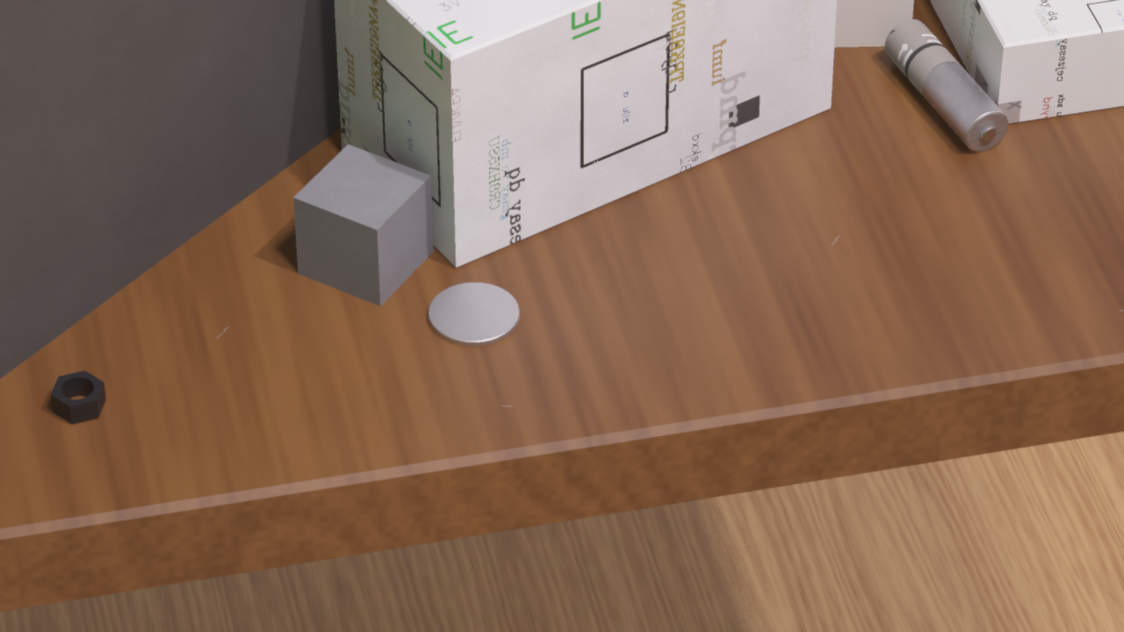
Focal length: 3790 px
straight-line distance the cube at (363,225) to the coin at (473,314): 40mm
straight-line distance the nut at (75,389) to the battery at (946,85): 272mm
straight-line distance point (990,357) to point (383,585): 860mm
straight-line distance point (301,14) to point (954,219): 195mm
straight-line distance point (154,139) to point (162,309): 48mm
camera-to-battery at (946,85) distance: 1107mm
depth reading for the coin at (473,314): 1046mm
